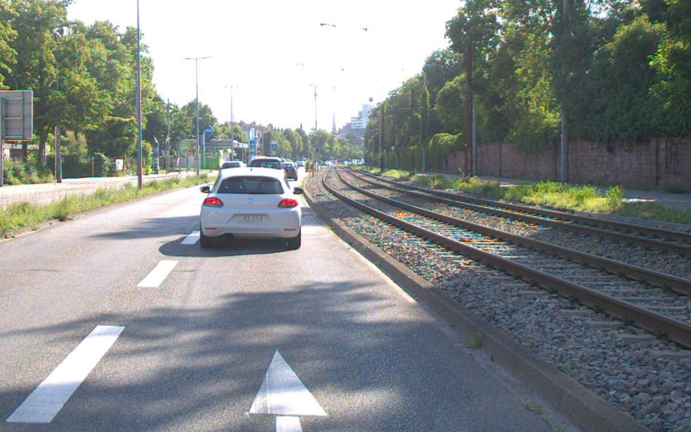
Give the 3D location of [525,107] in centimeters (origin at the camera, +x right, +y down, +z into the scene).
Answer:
(1123, -648, 6104)

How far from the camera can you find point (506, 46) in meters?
59.7

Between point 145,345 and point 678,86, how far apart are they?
25.5 meters

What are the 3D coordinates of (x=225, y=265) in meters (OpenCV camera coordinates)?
(-1.66, 0.66, 13.39)

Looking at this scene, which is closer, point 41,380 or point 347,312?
point 41,380

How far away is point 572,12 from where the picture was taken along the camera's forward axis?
46373 millimetres

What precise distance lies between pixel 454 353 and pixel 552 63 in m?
41.8

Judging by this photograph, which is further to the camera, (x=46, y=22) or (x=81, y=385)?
(x=46, y=22)

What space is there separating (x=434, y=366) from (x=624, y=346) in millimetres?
1361

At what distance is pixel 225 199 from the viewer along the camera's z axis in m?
15.9

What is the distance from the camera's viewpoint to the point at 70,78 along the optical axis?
73033mm

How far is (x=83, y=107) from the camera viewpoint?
239 ft

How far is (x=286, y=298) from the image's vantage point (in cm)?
1035

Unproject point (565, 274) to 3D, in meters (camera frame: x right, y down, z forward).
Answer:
(2.60, 0.65, 11.66)

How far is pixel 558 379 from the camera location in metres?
6.38

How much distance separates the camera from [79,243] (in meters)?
16.5

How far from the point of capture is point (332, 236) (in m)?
18.5

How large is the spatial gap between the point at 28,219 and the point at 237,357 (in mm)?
14710

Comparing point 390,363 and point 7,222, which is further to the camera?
point 7,222

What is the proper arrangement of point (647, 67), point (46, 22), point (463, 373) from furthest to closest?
point (46, 22) → point (647, 67) → point (463, 373)

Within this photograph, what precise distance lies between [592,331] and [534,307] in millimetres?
1035

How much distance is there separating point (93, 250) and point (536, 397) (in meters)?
10.5

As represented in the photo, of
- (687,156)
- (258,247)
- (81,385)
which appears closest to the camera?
(81,385)
